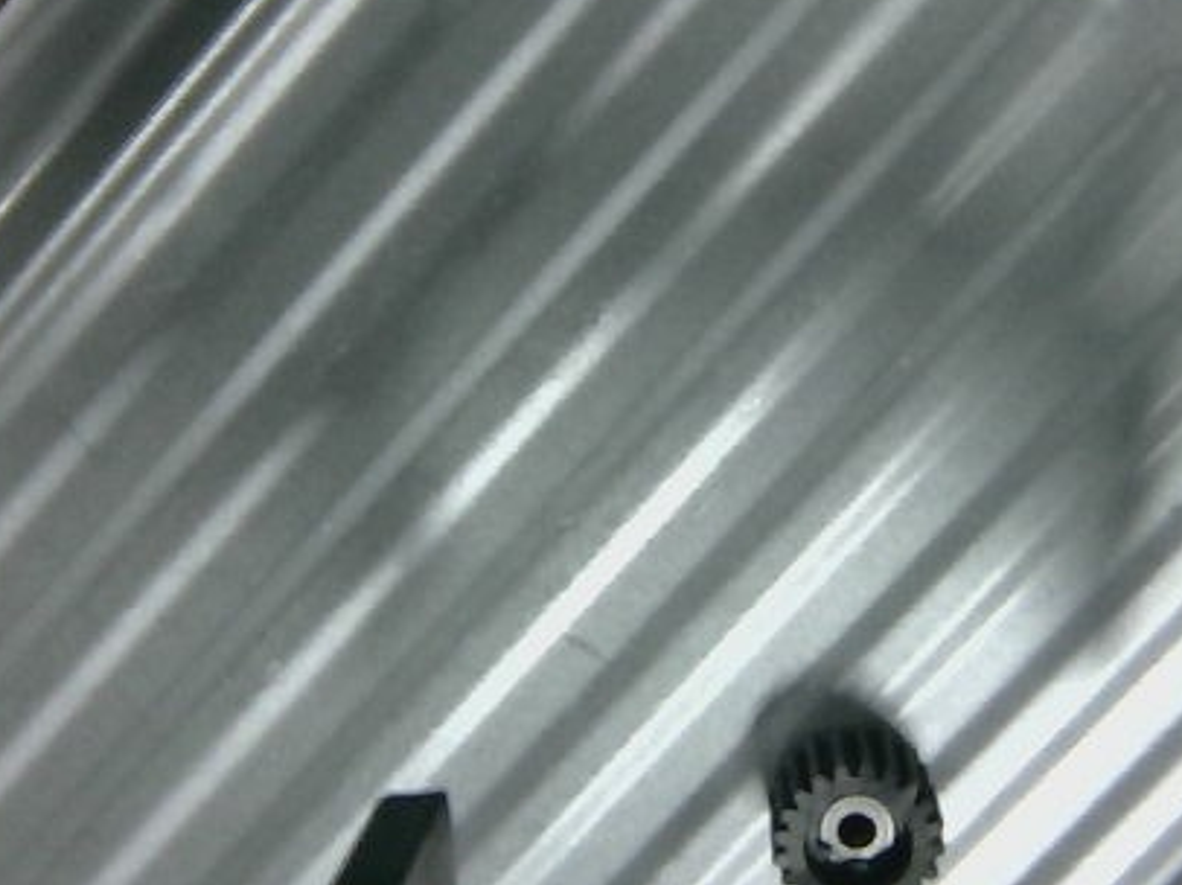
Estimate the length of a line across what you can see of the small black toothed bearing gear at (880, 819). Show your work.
Real size ≈ 2.1 cm
Endpoints: (772, 832), (939, 813)
Apparent size = √((939 - 772)² + (832 - 813)²) = 168 px
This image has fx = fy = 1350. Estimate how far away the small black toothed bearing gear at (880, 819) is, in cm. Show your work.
Depth = focal length · real size / apparent size = 1350 · 2.1 / 168 = 16.9 cm
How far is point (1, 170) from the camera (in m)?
0.162
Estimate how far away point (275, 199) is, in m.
0.163
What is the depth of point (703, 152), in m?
0.163
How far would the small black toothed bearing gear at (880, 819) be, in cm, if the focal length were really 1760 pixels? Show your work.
Depth = focal length · real size / apparent size = 1760 · 2.1 / 168 = 22.0 cm
